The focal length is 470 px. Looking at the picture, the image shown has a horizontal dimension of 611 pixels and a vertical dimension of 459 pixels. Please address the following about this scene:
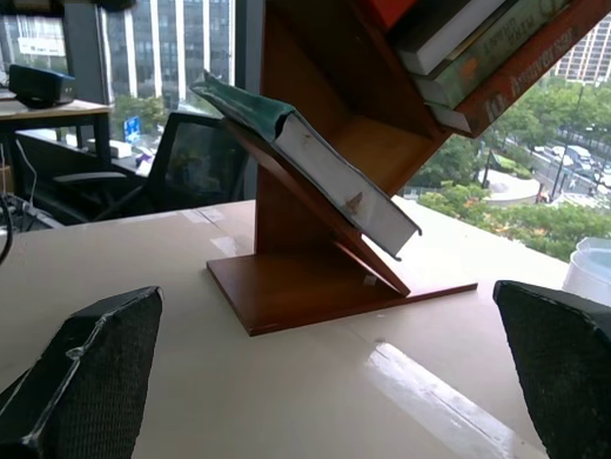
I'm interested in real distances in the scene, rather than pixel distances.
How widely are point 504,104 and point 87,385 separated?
36.7cm

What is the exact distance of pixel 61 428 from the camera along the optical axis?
0.194 feet

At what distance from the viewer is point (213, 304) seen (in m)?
0.453

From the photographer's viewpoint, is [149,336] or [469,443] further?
[469,443]

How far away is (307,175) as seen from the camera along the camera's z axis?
0.347m

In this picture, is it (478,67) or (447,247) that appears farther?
(447,247)

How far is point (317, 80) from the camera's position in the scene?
1.655ft

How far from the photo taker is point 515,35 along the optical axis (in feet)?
1.160

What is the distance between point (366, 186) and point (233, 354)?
0.176m

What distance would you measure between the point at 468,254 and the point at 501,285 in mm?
521

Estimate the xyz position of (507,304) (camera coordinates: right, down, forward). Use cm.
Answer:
(4.2, 1.6, 9.9)

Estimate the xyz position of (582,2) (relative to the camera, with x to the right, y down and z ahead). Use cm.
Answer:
(20.0, -16.3, 34.7)

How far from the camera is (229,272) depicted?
496 mm

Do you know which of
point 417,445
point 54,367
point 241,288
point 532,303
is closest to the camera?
point 54,367

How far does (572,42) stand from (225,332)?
36.1cm

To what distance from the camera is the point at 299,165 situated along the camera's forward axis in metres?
0.339

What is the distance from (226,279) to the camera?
0.482 meters

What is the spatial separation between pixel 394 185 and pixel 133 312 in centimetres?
38.6

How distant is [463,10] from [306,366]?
0.290m

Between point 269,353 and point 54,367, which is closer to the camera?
point 54,367

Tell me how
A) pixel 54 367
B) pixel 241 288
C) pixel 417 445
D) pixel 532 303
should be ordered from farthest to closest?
pixel 241 288, pixel 417 445, pixel 532 303, pixel 54 367

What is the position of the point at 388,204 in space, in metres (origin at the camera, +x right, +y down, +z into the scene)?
(0.067, -0.020, 0.381)

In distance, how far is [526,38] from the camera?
35.8cm
